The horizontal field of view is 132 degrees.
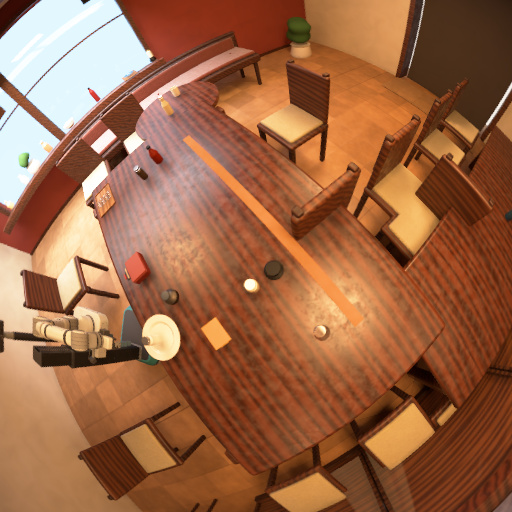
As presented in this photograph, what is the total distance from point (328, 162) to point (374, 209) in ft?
2.22

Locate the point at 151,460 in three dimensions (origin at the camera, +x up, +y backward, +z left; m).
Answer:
(-1.586, -1.059, 0.811)

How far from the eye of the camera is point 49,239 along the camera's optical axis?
107.66 inches

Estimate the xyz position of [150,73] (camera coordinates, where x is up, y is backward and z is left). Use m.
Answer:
(2.364, -1.954, 1.366)

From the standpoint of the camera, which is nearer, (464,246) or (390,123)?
(464,246)

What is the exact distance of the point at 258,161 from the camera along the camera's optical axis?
1292 millimetres

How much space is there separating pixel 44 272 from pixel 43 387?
74.94 inches

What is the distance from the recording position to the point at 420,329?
2.820 feet

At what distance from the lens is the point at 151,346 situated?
108.3 centimetres

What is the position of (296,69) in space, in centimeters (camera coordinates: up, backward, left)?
(143.8, -126.8, -31.2)

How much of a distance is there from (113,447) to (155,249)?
162.6 cm

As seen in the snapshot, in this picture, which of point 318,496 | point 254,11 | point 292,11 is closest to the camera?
point 318,496

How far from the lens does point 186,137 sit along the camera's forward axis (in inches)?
58.64

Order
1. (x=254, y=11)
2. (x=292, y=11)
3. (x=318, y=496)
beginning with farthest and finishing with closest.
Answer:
(x=292, y=11) → (x=254, y=11) → (x=318, y=496)

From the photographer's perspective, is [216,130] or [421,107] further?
[421,107]

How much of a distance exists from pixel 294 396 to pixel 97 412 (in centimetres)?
264.1

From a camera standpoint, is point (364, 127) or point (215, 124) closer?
point (215, 124)

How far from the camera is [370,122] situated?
83.67 inches

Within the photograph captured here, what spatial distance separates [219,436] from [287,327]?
71.4 cm

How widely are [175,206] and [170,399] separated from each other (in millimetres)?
1749

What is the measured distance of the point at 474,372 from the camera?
70.6 cm

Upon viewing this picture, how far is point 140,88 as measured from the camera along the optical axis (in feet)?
6.59

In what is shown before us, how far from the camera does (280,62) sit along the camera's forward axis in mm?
2811
